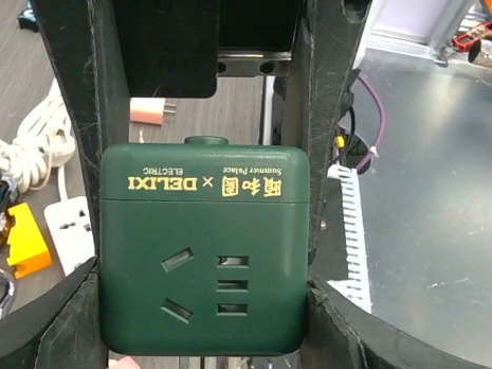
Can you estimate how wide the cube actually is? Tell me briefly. That'd be about 0.053 m.
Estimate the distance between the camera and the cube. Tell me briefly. About 0.119 m from the camera.
